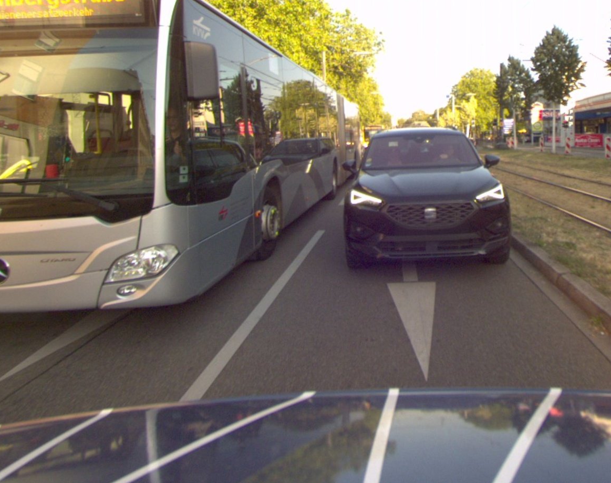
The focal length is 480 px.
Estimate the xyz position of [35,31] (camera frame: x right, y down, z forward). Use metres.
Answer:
(-1.98, -1.59, 3.77)

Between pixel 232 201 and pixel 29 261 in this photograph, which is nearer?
pixel 29 261

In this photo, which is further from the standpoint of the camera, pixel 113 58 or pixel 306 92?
pixel 306 92

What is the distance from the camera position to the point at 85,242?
3831 millimetres

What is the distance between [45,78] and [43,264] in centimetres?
141

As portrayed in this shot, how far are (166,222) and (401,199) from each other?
223cm

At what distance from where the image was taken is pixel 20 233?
3.84m

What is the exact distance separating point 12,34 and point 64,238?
160cm

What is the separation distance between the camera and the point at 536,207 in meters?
8.99

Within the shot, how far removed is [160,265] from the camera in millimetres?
3767

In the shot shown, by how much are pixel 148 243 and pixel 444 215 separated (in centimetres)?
273

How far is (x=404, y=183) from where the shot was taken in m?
5.52

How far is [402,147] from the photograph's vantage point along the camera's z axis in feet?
20.1

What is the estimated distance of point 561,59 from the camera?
25.4 metres

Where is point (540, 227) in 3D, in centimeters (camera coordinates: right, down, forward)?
(363, -18, 694)

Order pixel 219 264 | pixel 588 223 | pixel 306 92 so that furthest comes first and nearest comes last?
1. pixel 306 92
2. pixel 588 223
3. pixel 219 264

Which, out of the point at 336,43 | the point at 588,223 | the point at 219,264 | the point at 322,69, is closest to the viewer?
the point at 219,264

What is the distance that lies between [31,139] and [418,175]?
4.26 metres

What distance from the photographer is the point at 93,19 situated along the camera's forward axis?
407 centimetres

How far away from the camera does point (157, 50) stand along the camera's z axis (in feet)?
11.8

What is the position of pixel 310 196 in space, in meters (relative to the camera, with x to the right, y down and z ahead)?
(0.14, -0.82, 8.67)

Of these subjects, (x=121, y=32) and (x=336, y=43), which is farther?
(x=336, y=43)

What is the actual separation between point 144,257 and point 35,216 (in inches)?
33.0
